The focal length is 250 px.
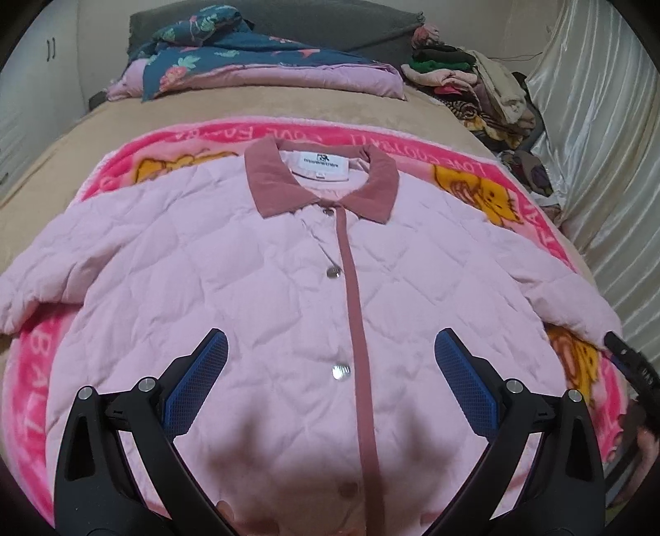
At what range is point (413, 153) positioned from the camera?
1.730ft

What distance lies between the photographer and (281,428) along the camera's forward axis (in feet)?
0.495

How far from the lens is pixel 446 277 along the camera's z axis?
0.258 metres

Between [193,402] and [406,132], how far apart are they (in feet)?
2.609

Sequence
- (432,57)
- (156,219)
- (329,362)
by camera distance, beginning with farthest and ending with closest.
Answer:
1. (432,57)
2. (156,219)
3. (329,362)

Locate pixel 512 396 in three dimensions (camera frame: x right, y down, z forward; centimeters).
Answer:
(5.7, 4.2, 5.6)

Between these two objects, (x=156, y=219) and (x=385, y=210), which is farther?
(x=385, y=210)

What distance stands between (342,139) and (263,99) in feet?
1.452

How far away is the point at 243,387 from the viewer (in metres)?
0.167

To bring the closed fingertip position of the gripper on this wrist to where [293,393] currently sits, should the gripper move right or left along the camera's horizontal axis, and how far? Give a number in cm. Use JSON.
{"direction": "left", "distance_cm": 2.7}

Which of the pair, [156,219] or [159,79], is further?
[159,79]

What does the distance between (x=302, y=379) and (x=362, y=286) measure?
0.106 meters

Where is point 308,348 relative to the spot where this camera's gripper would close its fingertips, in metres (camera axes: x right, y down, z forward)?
(-0.017, 0.035, 0.067)

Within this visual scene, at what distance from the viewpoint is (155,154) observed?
0.389 meters

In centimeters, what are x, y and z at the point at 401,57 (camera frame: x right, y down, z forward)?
(52.5, -150.9, 136.9)

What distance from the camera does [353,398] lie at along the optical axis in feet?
0.570

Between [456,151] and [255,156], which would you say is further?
[456,151]

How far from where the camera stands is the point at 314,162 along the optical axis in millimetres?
384

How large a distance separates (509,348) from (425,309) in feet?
0.373

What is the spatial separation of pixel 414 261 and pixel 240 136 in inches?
16.86

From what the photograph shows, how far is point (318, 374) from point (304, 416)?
0.036 meters

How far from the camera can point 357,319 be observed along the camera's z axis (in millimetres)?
220

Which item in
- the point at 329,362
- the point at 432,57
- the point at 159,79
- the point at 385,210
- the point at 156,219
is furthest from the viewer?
the point at 432,57

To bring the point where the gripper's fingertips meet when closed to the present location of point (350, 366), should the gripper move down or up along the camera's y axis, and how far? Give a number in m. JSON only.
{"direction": "down", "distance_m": 0.049}

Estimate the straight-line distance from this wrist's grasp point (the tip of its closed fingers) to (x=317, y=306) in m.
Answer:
0.094

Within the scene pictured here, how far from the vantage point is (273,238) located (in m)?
0.271

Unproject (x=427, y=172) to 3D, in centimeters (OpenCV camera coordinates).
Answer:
(19.6, -17.9, 46.4)
